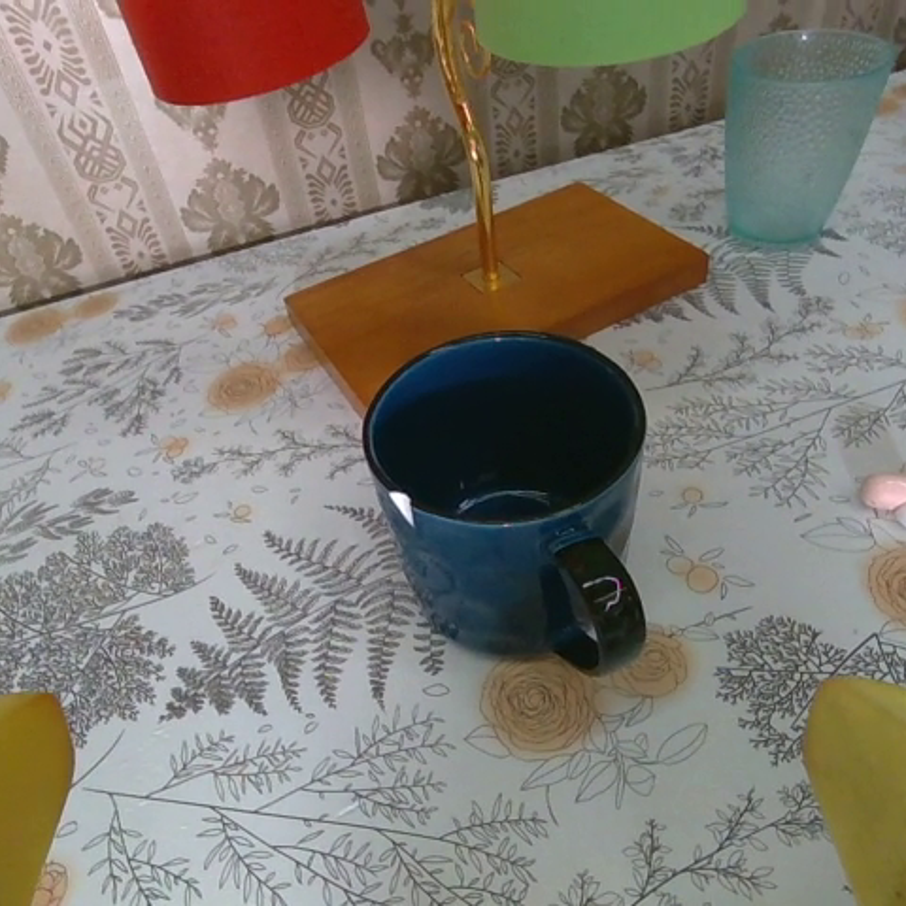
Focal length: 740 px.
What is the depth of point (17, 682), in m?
0.292
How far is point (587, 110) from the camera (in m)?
0.542
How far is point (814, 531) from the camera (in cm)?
28.9
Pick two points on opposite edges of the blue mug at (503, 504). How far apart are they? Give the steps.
True size ~ 11.4 cm
Edge pixels: (502, 655), (505, 334)
Apparent size = sqrt((505 - 502)**2 + (655 - 334)**2) = 321 px
